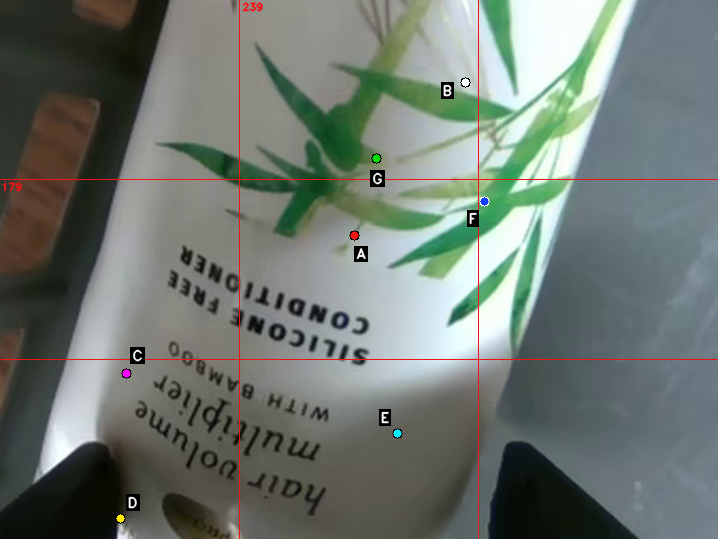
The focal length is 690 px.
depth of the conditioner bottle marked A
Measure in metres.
Roughly 0.074 m.
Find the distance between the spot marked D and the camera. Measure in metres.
It's 0.088 m away.
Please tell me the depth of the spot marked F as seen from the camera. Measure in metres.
The camera is 0.076 m from the spot marked F.
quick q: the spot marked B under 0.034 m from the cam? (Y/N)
N
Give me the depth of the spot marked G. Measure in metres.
I'd estimate 0.072 m.
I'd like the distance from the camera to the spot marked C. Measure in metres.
It's 0.084 m away.
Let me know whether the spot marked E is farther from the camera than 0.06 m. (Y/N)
Y
